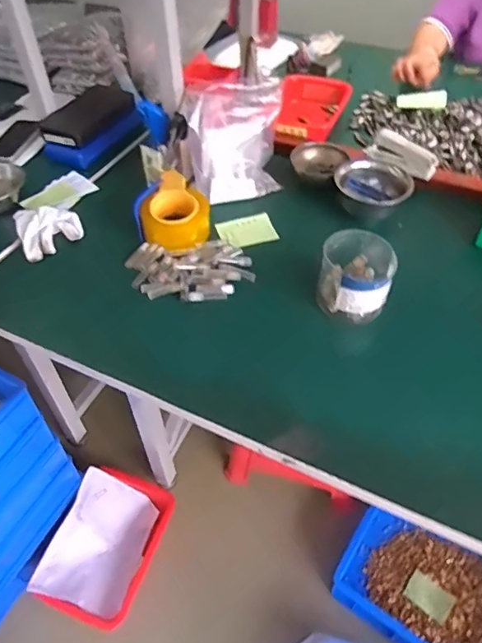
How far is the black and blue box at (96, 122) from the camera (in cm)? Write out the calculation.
Opposite edges: (48, 157), (132, 96)
True size ≈ 21.3 cm
Size in pixels = √((132 − 48)² + (157 − 96)²) = 104 px
Focal length ≈ 490 px
Depth = focal length × true size ÷ size in pixels = 490 × 21.3 ÷ 104 = 100.4 cm
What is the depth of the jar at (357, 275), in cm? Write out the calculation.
Opposite edges: (357, 228), (357, 322)
True size ≈ 13.5 cm
Size in pixels = 322 − 228 = 94 px
Depth = focal length × true size ÷ size in pixels = 490 × 13.5 ÷ 94 = 70.4 cm
